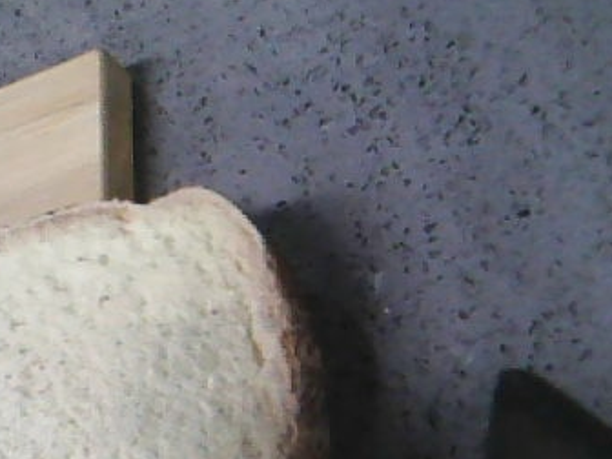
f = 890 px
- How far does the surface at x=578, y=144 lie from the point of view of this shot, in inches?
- 8.2 inches
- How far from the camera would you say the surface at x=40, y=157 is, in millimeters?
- 250 millimeters
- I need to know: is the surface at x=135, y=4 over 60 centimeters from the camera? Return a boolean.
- False
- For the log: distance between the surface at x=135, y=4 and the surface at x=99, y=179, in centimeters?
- 7.7 centimeters
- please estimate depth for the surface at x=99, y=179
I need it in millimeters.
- 239 millimeters
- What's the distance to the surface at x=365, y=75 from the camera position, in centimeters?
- 24.0 centimeters
